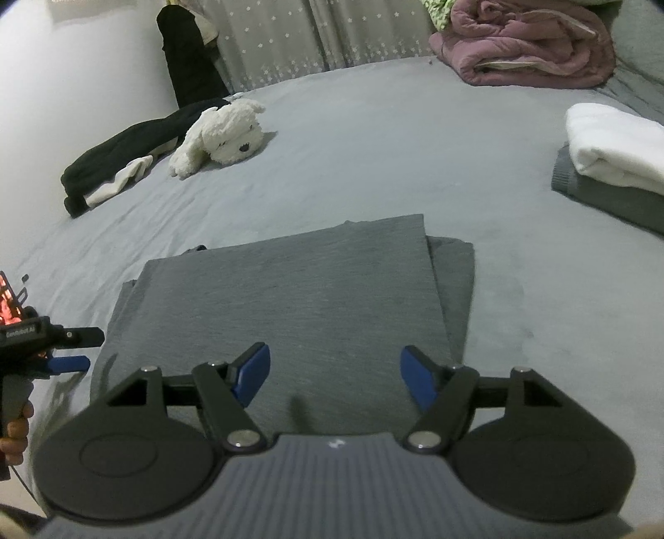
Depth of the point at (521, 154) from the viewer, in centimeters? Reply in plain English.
The point at (521, 154) is at a depth of 33.7 centimeters.
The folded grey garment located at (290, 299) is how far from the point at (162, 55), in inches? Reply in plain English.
The folded grey garment located at (290, 299) lies at a distance from the point at (162, 55) of about 100.5 inches.
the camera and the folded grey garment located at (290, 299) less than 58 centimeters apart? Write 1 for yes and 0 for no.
1
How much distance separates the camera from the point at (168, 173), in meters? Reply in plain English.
The point at (168, 173) appears at a camera distance of 0.630 meters.
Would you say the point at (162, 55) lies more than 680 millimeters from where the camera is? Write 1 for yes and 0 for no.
1
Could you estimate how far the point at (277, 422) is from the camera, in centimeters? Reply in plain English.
From the viewpoint of this photo, the point at (277, 422) is 17.2 centimeters away.
